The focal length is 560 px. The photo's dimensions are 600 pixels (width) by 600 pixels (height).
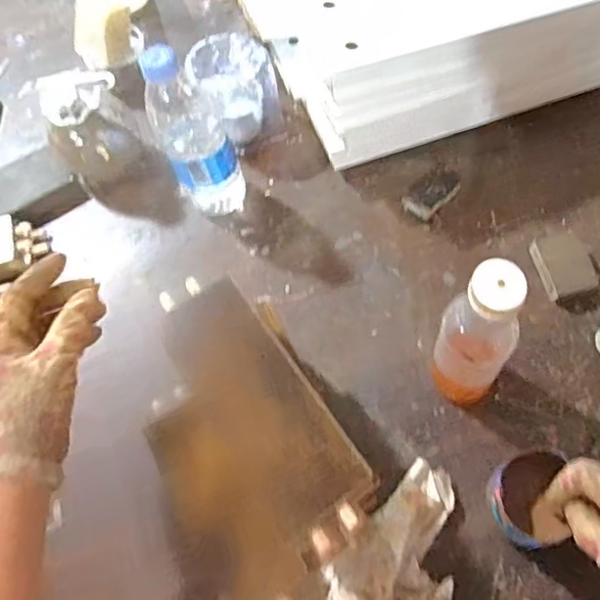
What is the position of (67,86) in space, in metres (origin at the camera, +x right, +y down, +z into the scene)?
(-0.231, -0.221, 0.601)

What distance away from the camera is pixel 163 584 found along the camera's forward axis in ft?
1.742

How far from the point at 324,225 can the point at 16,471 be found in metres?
0.371

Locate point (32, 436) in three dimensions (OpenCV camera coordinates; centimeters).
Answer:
(-16.2, 8.2, 40.5)

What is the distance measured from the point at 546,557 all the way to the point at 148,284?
470mm

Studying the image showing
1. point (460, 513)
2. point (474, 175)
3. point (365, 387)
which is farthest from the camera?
point (474, 175)

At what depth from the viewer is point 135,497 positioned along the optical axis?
0.562 meters

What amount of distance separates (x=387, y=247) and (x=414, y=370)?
0.144 m

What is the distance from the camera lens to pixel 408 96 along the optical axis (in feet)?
1.943

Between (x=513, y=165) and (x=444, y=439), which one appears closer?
(x=444, y=439)

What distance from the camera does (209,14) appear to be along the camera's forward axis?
80.0 centimetres

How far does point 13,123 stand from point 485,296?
0.649 metres

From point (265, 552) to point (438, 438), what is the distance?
17.8cm

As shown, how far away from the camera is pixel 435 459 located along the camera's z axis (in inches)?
20.89

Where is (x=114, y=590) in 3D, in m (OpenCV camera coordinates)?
(-0.145, 0.235, 0.535)

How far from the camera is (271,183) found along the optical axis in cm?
67.5

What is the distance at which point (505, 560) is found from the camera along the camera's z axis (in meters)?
0.489

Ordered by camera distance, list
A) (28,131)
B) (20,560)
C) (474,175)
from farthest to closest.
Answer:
(28,131)
(474,175)
(20,560)

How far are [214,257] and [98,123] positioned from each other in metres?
0.189

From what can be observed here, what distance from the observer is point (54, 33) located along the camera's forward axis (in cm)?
80.6

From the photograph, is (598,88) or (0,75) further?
(0,75)

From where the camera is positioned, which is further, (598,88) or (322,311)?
(598,88)

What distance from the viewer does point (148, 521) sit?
552mm
